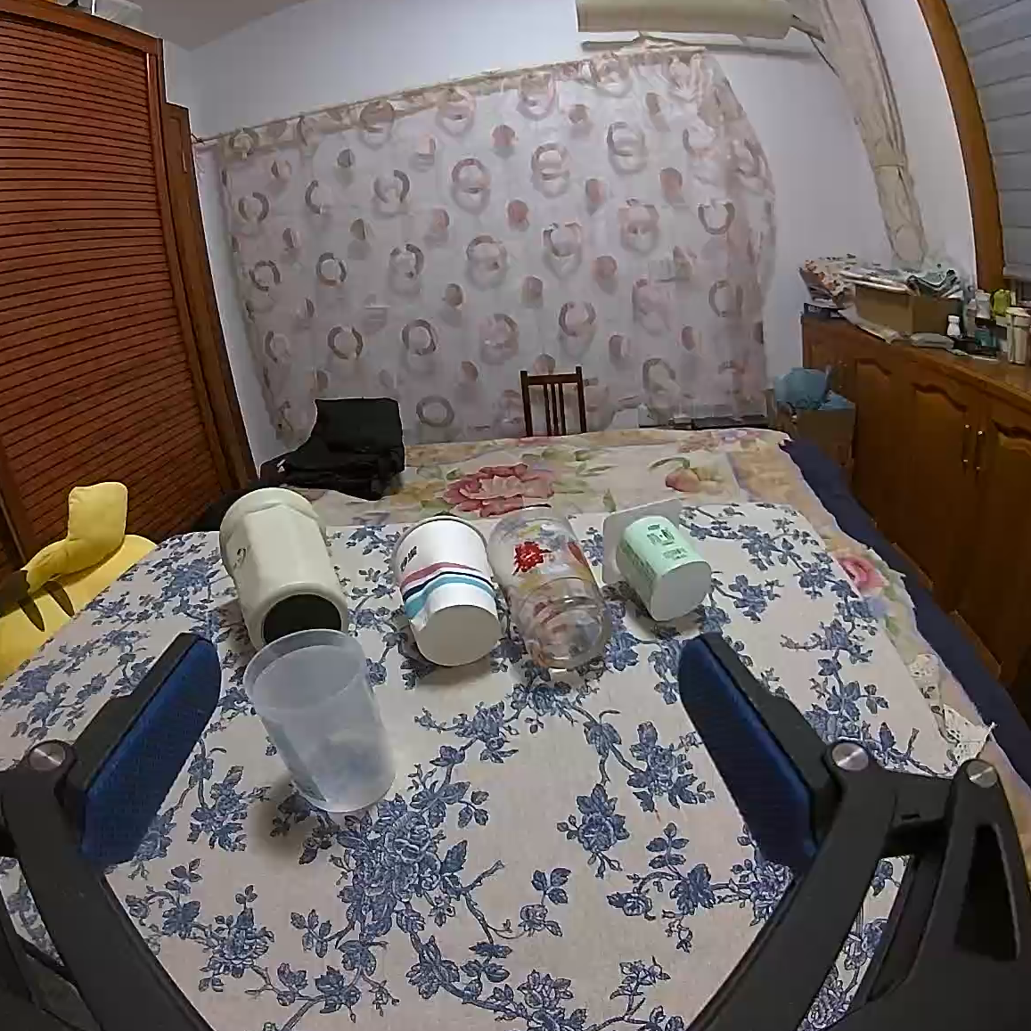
I'm trying to tell which is farther from the camera, the flowered tablecloth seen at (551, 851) or the striped paper cup seen at (446, 585).
=> The striped paper cup is farther.
How much jaw opening does the striped paper cup seen at (446, 585) require? Answer in meters.
=> Somewhere near 0.060 m.
Distance from the cream jar seen at (282, 568) to the small green cup seen at (664, 563)? Answer in meters.
=> It's about 0.242 m.
